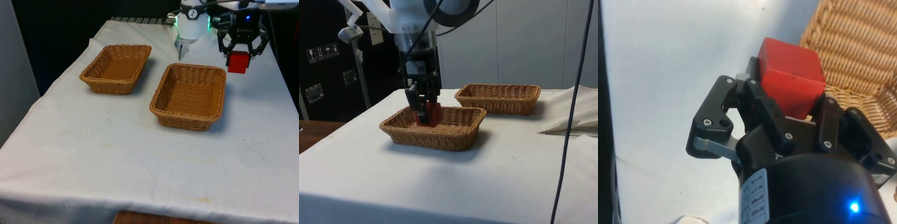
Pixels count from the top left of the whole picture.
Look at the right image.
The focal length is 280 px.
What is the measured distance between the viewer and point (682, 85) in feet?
1.336

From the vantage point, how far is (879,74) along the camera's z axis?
15.44 inches

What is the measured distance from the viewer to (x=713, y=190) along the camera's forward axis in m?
0.579

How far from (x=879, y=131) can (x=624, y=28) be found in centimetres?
35.6

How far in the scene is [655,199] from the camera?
59.5cm

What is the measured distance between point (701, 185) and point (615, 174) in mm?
163

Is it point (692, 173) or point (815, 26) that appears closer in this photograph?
point (815, 26)

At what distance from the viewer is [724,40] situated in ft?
1.193

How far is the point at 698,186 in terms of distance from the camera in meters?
0.570

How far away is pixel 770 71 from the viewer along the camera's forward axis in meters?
0.190

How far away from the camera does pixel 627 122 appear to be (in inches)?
17.73

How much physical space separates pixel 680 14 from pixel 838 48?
0.652ft

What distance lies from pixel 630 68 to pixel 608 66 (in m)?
0.029

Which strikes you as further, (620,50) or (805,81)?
(620,50)

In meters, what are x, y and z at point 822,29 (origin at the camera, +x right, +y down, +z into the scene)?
(0.091, -0.100, 0.347)

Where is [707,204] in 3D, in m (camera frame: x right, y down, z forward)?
(-0.085, 0.199, 0.613)

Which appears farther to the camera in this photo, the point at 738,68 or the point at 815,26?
the point at 738,68
